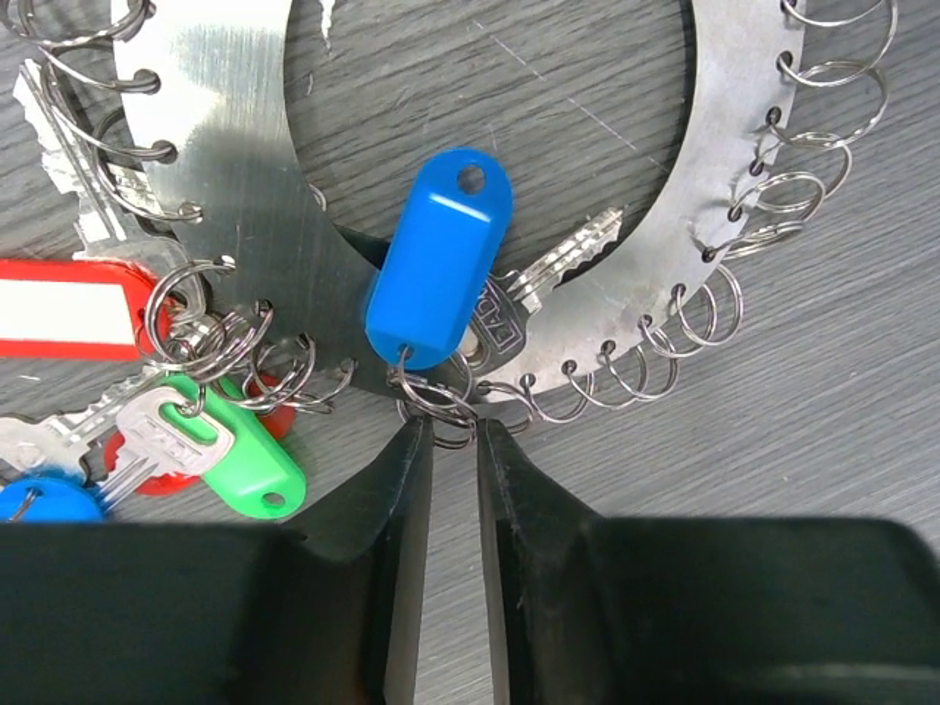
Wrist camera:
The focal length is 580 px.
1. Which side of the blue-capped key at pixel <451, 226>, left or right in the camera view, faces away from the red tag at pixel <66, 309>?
right
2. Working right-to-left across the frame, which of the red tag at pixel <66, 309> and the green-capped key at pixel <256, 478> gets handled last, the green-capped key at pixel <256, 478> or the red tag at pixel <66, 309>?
the red tag
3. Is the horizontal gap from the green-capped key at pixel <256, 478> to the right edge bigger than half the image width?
yes
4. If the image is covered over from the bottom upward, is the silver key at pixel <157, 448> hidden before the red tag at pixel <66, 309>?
yes
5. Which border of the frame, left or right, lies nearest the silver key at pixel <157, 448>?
left
